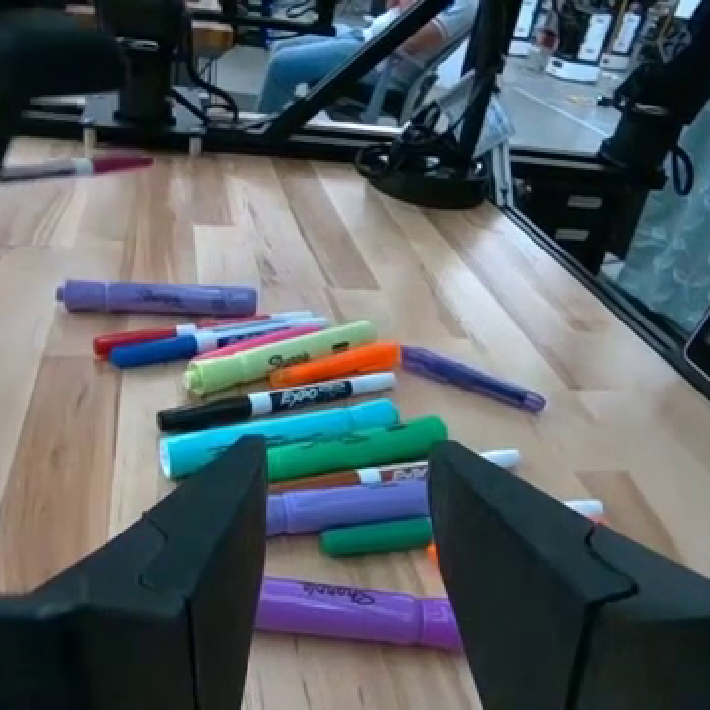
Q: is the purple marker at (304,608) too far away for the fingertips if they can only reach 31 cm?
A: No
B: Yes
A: A: No
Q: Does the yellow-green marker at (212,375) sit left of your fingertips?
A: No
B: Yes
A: B: Yes
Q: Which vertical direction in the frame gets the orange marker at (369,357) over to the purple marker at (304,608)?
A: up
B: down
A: B: down
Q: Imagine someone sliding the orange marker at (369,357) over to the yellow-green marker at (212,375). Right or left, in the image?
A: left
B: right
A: A: left
